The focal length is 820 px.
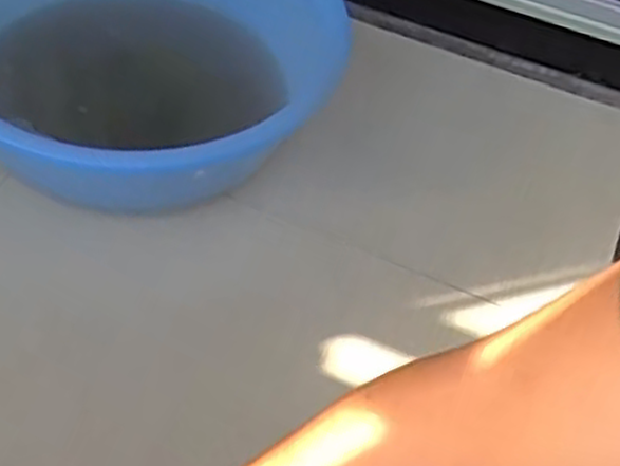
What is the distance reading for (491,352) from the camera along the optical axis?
0.971ft

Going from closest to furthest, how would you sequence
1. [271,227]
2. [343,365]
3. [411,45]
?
[343,365]
[271,227]
[411,45]

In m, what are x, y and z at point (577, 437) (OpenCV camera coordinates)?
(0.078, 0.060, 0.261)

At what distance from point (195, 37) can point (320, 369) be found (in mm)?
347

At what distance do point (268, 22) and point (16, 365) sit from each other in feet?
1.29

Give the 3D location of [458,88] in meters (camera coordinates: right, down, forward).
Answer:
(0.163, -0.161, 0.924)

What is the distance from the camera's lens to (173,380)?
62.7 centimetres

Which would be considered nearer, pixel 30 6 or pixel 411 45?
pixel 30 6

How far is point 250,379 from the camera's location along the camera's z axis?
25.26 inches

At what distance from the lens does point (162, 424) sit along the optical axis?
24.08 inches

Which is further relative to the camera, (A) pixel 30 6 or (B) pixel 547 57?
(B) pixel 547 57

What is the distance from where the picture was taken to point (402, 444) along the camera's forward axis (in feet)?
1.02

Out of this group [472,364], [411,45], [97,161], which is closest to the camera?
[472,364]

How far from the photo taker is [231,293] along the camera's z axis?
2.232ft

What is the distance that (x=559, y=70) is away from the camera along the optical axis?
0.92m

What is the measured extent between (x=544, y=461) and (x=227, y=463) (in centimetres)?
37.1

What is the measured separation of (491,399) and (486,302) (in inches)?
17.13

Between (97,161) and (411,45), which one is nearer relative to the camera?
(97,161)

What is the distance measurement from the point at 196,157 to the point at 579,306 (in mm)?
375

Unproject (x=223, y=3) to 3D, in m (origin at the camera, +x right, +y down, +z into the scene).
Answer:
(-0.085, -0.225, 0.790)

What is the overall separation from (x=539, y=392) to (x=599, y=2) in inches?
34.04

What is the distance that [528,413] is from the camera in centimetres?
27.0

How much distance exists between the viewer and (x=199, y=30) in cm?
78.8
